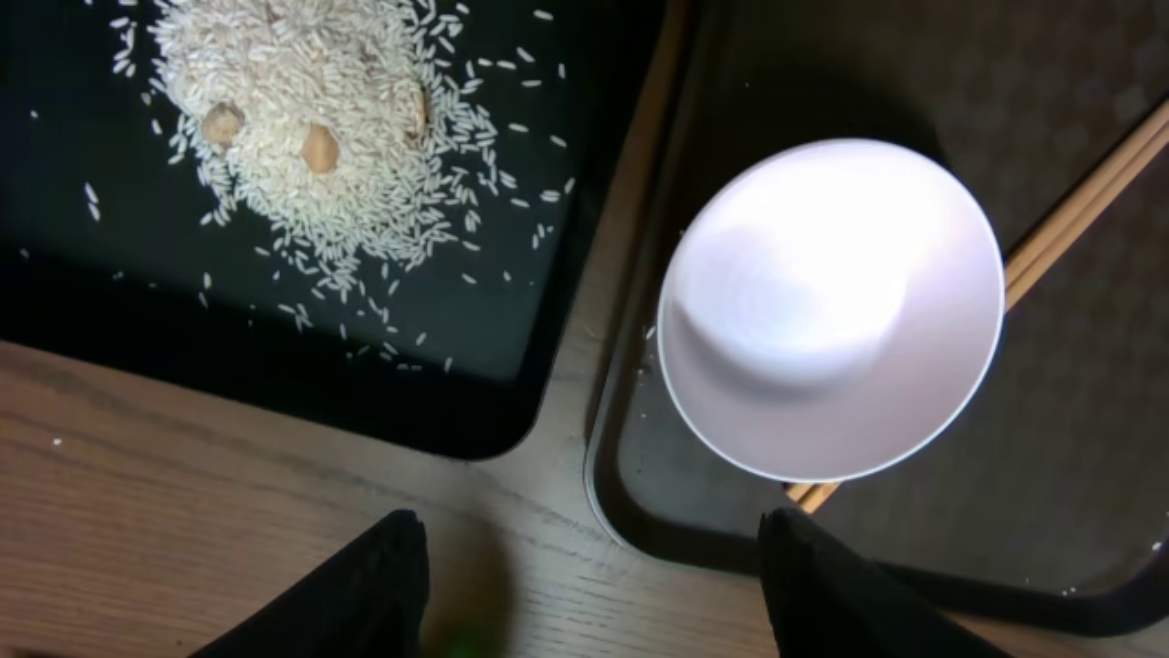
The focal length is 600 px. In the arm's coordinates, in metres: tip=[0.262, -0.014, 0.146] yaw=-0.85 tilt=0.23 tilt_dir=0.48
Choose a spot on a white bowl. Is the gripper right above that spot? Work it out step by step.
White bowl: at (830, 307)
Spot straight below the gripper: (566, 337)
Gap right in the image ≈ 0.107 m
Gap up in the image ≈ 0.010 m
Image right, in the arm's axes = (cos(yaw), sin(yaw)) = (cos(-0.85), sin(-0.85)) = (0.660, -0.751)
Image up, in the arm's axes = (-sin(yaw), cos(yaw)) = (0.751, 0.660)
Move = gap right × image right + gap up × image up = 0.107 × (0.660, -0.751) + 0.010 × (0.751, 0.660) = (0.078, -0.074) m
Target = tip + move = (0.262, -0.014) + (0.078, -0.074) = (0.340, -0.088) m
Length of the move = √(0.078² + (-0.074)²) = 0.108 m
Lined up (within 0.02 m)? 0.108 ≥ 0.02, so no
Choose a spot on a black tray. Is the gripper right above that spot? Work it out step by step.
Black tray: at (99, 302)
Spot straight below the gripper: (566, 337)
Gap right in the image ≈ -0.186 m
Gap up in the image ≈ 0.009 m
Image right, in the arm's axes = (cos(yaw), sin(yaw)) = (cos(-0.85), sin(-0.85)) = (0.660, -0.751)
Image up, in the arm's axes = (-sin(yaw), cos(yaw)) = (0.751, 0.660)
Move = gap right × image right + gap up × image up = -0.186 × (0.660, -0.751) + 0.009 × (0.751, 0.660) = (-0.116, 0.146) m
Target = tip + move = (0.262, -0.014) + (-0.116, 0.146) = (0.146, 0.132) m
Length of the move = √((-0.116)² + 0.146²) = 0.186 m
Lined up (within 0.02 m)? 0.186 ≥ 0.02, so no
